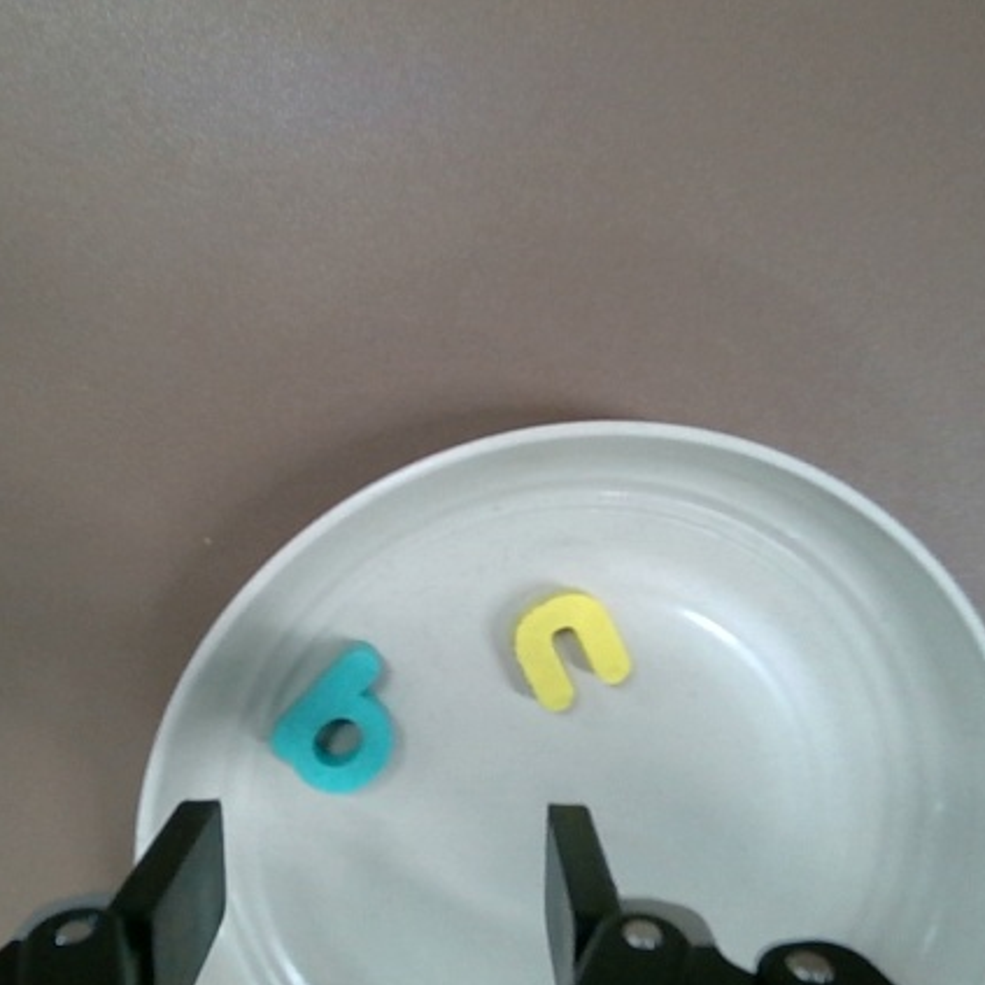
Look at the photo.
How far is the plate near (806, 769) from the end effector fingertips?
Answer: 0.110 meters
